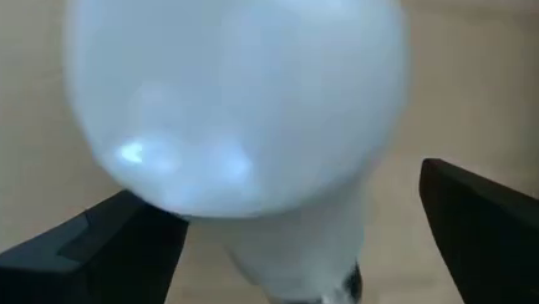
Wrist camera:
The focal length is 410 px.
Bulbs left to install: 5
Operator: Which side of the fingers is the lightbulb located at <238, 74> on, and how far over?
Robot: left: 0.017 meters
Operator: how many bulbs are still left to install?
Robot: 5 bulbs
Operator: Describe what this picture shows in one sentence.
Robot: A blurry close-up of what looks like a white frosted lightbulb between two black gripper fingers, over a beige surface.
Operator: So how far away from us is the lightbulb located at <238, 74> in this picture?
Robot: approximately 0.068 meters
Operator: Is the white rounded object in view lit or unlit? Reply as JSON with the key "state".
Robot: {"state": "unlit"}
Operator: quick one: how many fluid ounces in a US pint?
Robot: 16 fluid ounces
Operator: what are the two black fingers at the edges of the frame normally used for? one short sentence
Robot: They are used to grip and hold objects.
